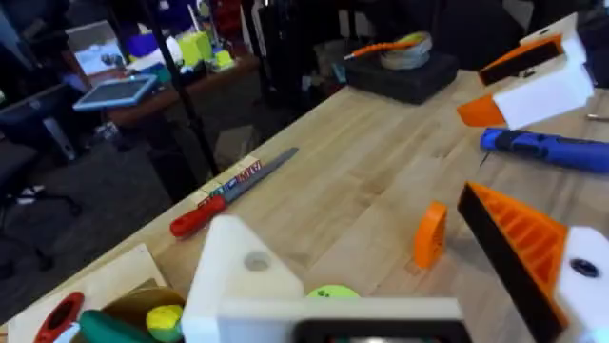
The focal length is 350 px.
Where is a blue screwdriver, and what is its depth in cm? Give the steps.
Pixel: (546, 151)
Opposite edges: (543, 161), (547, 134)
Size in the image = √((547 - 543)² + (161 - 134)²) = 27 px
Physical size ≈ 4.4 cm
Depth = focal length · physical size / size in the image = 350 · 4.4 / 27 = 57.0 cm
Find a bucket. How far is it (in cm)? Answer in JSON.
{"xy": [143, 310], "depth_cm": 40.2}
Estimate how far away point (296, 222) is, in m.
0.574
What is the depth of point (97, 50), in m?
1.723
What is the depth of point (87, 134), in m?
2.923
